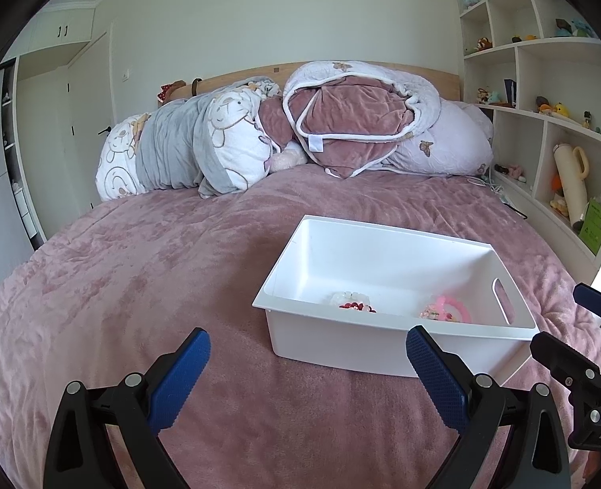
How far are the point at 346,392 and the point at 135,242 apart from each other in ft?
1.988

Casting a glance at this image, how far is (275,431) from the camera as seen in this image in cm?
18.3

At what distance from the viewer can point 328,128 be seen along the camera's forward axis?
2.489 ft

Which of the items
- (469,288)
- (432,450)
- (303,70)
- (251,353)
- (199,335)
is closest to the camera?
(199,335)

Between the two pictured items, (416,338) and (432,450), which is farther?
(432,450)

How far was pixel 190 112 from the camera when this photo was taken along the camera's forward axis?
0.785 metres

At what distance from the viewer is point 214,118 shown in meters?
0.660

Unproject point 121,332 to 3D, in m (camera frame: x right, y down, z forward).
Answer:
(-0.246, 0.114, 0.250)

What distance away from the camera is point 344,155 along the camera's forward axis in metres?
0.816

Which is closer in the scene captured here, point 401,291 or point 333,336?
point 333,336

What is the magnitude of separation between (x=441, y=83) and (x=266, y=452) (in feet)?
5.143

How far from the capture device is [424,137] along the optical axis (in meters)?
0.767

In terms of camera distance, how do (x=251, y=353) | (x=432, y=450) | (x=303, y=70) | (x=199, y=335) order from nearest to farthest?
(x=199, y=335) → (x=432, y=450) → (x=251, y=353) → (x=303, y=70)

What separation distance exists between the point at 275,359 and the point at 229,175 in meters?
0.584

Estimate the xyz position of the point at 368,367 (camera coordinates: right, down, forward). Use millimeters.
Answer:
(72, 129, 228)

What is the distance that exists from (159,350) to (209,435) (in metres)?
0.110

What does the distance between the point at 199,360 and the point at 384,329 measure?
14.8 centimetres

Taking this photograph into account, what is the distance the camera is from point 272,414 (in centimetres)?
19.7

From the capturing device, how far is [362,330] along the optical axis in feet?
0.630

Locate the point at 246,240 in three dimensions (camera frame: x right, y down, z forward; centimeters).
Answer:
(-9.6, -0.8, 43.0)

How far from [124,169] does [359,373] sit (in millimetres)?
1175

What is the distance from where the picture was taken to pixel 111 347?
22.6 centimetres

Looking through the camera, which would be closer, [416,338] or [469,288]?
[416,338]
